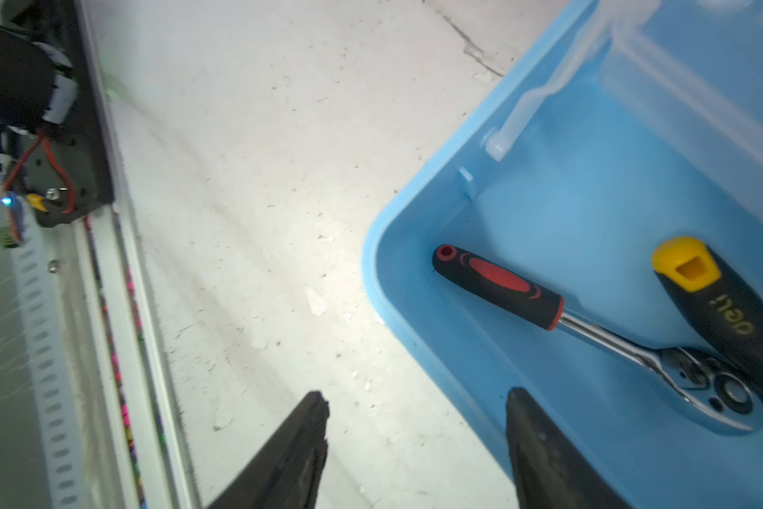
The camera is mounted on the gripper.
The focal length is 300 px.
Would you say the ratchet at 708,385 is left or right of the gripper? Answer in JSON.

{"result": "right"}

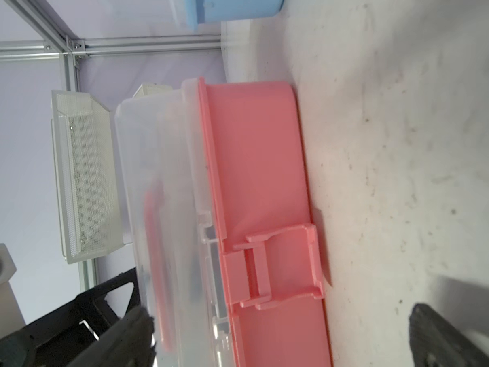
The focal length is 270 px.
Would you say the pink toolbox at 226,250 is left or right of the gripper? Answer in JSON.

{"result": "left"}

